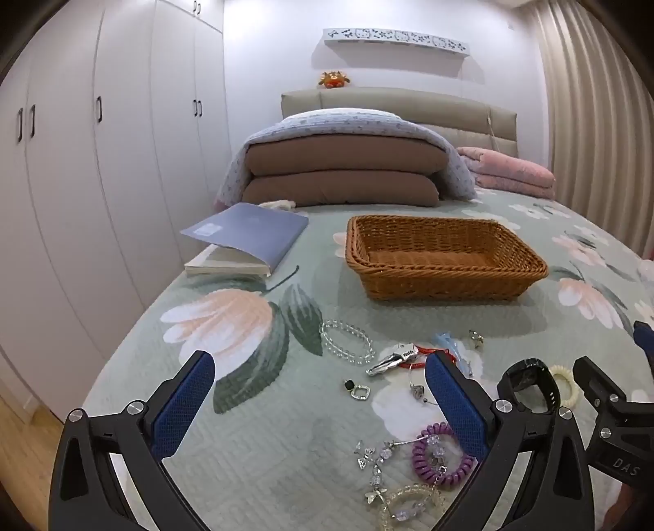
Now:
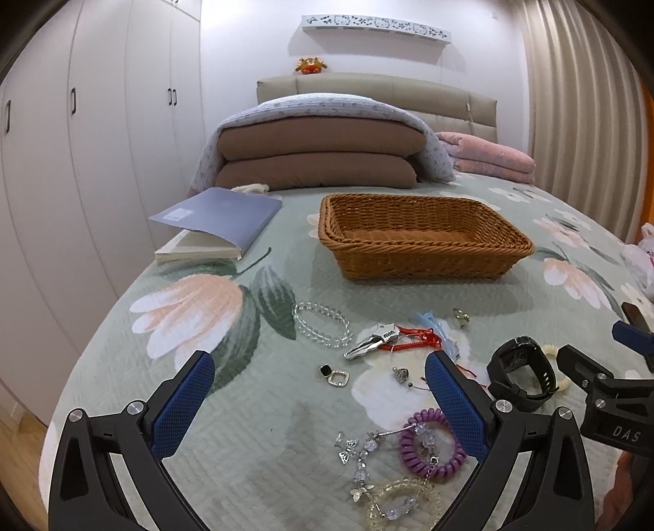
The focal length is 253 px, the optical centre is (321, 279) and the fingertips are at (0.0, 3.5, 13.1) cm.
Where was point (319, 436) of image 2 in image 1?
[340, 442]
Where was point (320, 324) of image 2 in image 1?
[345, 341]
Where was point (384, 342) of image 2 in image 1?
[403, 360]
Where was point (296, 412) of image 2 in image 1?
[321, 420]
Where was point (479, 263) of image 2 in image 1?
[496, 285]
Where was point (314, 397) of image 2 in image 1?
[337, 407]
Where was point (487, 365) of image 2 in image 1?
[498, 383]
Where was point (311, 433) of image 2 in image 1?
[333, 440]
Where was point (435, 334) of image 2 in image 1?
[451, 354]
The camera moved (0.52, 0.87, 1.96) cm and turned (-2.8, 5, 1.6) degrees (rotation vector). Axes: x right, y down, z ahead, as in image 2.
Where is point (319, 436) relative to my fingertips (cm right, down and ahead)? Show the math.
In image 1: (340, 442)
Lens distortion: too large to triangulate
Estimated depth ~ 15.2 cm
Right of the camera ~ -0.2 cm
Down from the camera ~ 10.9 cm
Offset = (right, down, depth) - fingertips = (-0.2, 10.9, 15.2) - (0.0, 3.5, 13.1) = (-0.2, 7.4, 2.1) cm
Would closing now pinch that exact spot? no
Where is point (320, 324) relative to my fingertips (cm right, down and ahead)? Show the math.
In image 1: (345, 341)
Lens distortion: small
Without the rotation = (345, 341) rotated by (2.8, -5, -1.6) degrees = (324, 327)
Disparity in x = 324 - 320 = 4 px, too small to triangulate
Estimated depth ~ 24.8 cm
Right of the camera = (x - centre x) * depth / focal length = (320 - 321) * 24.8 / 253 = -0.1 cm
Down from the camera = (y - centre y) * depth / focal length = (324 - 279) * 24.8 / 253 = 4.4 cm
Offset = (right, down, depth) - fingertips = (-0.1, 4.4, 24.8) - (0.0, 3.5, 13.1) = (-0.1, 0.9, 11.7) cm
Would closing now pinch that exact spot? no
